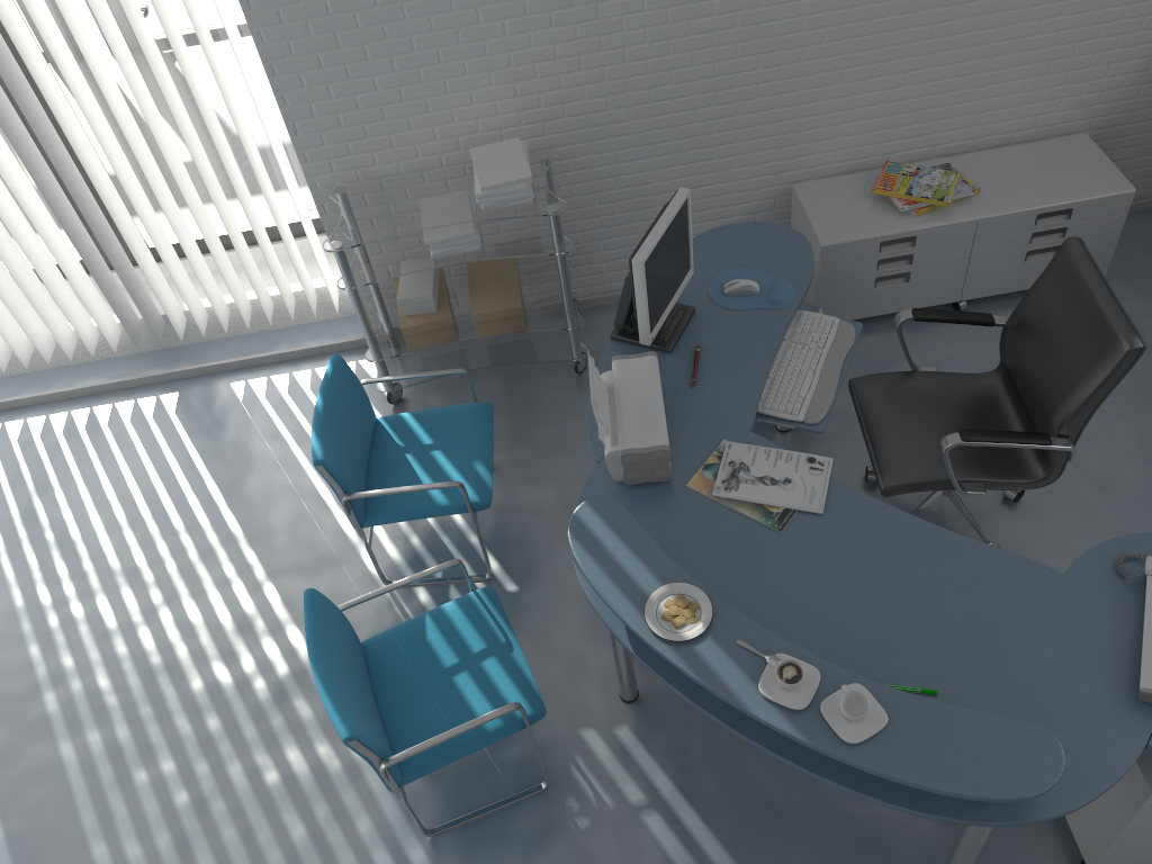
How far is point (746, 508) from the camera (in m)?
2.76
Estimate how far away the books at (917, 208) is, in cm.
395.1
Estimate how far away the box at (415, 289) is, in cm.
397.9
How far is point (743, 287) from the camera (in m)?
3.27
